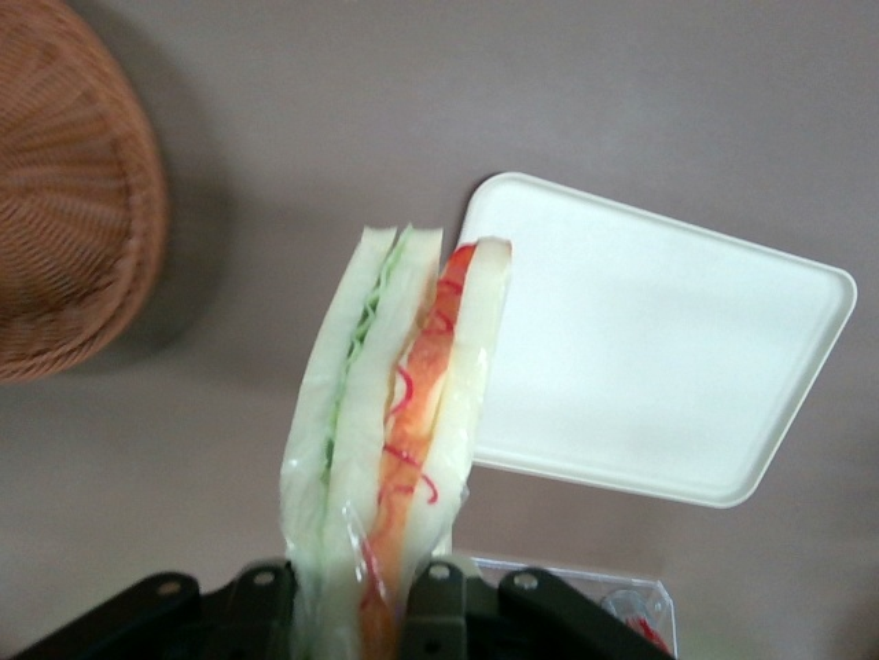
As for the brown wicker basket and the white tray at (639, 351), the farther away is the white tray.
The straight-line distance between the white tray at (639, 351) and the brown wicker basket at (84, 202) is 47.8 centimeters.
